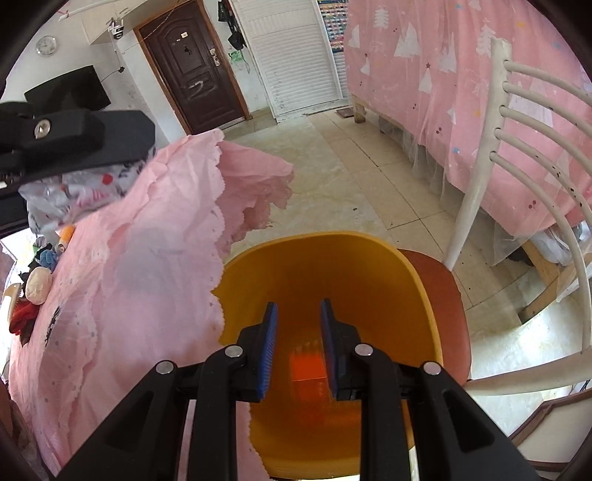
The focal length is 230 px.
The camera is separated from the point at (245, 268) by 10 inches.
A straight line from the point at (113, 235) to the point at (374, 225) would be 42 inches long.
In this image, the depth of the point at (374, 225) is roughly 41 inches.
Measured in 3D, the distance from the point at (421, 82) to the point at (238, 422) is 53 inches.
